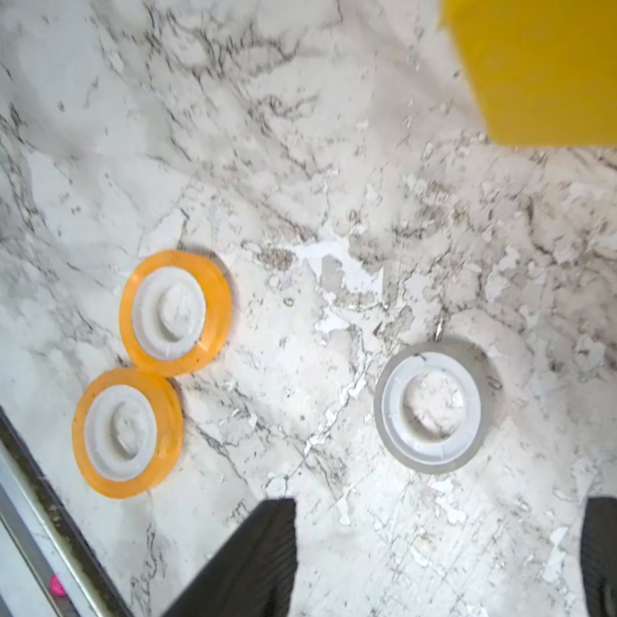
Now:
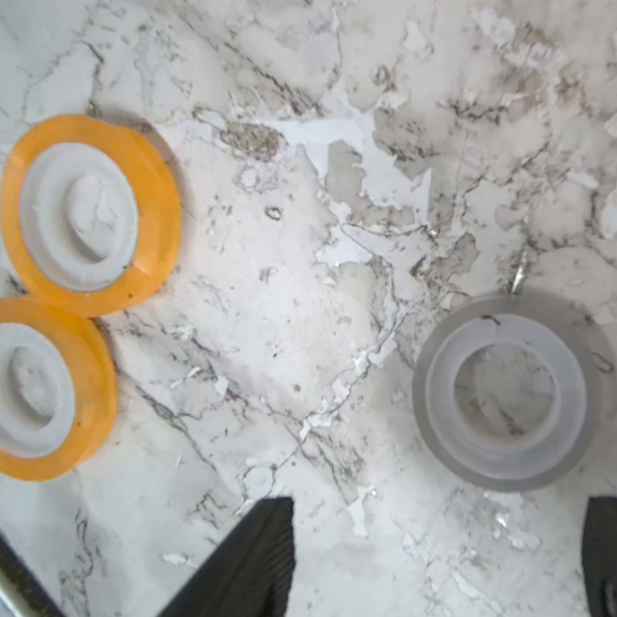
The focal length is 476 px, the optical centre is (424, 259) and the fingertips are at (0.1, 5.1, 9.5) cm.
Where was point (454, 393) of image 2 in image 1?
[400, 410]
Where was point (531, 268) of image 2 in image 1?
[446, 324]
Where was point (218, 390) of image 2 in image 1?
[251, 424]
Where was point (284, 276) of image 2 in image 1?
[295, 342]
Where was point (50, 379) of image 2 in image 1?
[138, 426]
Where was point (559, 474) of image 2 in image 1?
[467, 459]
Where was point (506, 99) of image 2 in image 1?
[424, 224]
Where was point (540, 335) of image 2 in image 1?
[451, 365]
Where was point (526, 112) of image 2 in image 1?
[436, 230]
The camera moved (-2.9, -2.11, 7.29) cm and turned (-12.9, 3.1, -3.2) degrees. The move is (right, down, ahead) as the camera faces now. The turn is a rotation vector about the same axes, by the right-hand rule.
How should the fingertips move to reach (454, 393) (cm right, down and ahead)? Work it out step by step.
Same point in image 1: (400, 410)
Lens distortion: small
Corrected for the turn = (400, 410) rotated by (12.9, -3.1, 3.2) degrees = (370, 296)
Parallax in y = 296 - 393 = -97 px
Pixels from centre = 296 - 259 = 37 px
Depth = (focal length × move down - pixels from centre × move ahead) / parallax = (476 × (-2.11) - 37 × 7.29) / (-97) = (-1004.36 - 269.73) / (-97) = -1274.09 / (-97) = 13.1 cm
Right of the camera ≈ 0.8 cm
Down from the camera ≈ 3.4 cm
Offset = (right, down, depth) - fingertips = (0.8, 3.4, 13.1) - (0.1, 5.1, 9.5) = (0.7, -1.7, 3.6) cm
Would closing now pinch that exact spot? no
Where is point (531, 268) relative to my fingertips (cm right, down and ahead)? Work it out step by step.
Same point in image 1: (446, 324)
Lens distortion: small
Corrected for the turn = (446, 324) rotated by (12.9, -3.1, 3.2) degrees = (419, 217)
Parallax in x = 419 - 531 = -112 px
Pixels from centre = 419 - 424 = -5 px
Depth = (focal length × move right - pixels from centre × move ahead) / parallax = (476 × (-2.9) - (-5) × 7.29) / (-112) = (-1380.4 - (-36.45)) / (-112) = -1343.95 / (-112) = 12.0 cm
Right of the camera = (x - centre x) × depth / focal length = (531 - 424) × 12.0 / 476 = 2.7 cm
Down from the camera = (y - centre y) × depth / focal length = (268 - 259) × 12.0 / 476 = 0.2 cm
Offset = (right, down, depth) - fingertips = (2.7, 0.2, 12.0) - (0.1, 5.1, 9.5) = (2.6, -4.9, 2.5) cm
Would closing now pinch that exact spot? no
